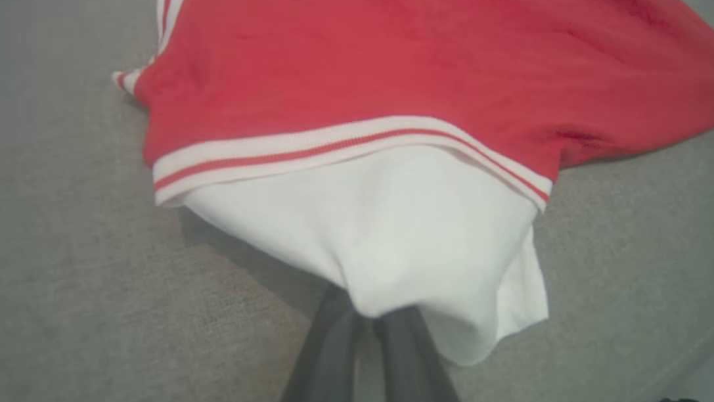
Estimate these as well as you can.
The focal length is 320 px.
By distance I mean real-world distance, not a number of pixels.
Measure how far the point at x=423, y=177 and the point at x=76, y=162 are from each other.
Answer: Approximately 13.3 cm.
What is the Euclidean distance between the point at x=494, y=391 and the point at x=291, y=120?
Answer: approx 12.6 cm
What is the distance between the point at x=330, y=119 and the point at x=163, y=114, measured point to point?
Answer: approx 6.3 cm
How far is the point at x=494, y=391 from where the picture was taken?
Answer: Looks like 10.9 cm.
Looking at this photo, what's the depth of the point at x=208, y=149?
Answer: It's about 11.1 cm away.
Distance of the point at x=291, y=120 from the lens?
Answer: Roughly 12.7 cm.
